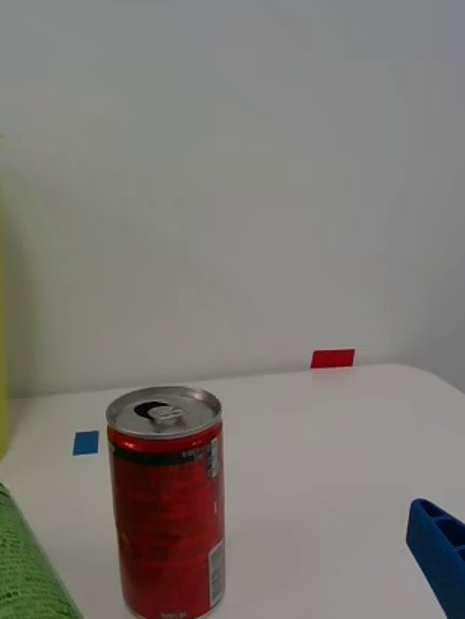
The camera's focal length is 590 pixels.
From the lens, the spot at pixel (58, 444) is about 44.4 centimeters away.
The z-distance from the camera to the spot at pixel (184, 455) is 24.4 centimeters.
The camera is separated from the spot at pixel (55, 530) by 34.2 centimeters.
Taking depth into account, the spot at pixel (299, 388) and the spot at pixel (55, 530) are 27.4 centimeters apart.
